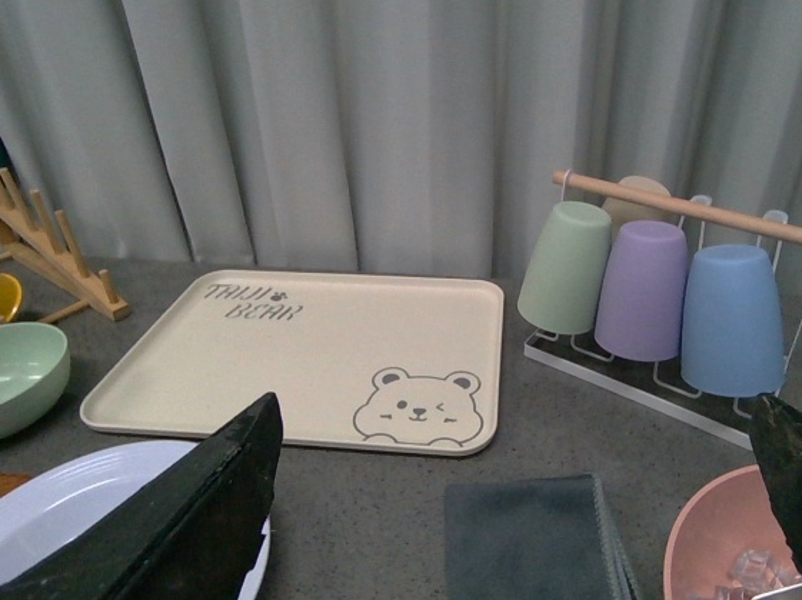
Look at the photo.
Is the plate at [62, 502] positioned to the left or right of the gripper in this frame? left
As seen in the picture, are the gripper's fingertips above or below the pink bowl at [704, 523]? above
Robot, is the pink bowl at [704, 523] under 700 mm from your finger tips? yes
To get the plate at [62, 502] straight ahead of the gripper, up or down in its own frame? down
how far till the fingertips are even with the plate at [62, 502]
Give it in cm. around 19.5 cm
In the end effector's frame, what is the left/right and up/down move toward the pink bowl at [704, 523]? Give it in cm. 13.5 cm to the right and 21.9 cm down
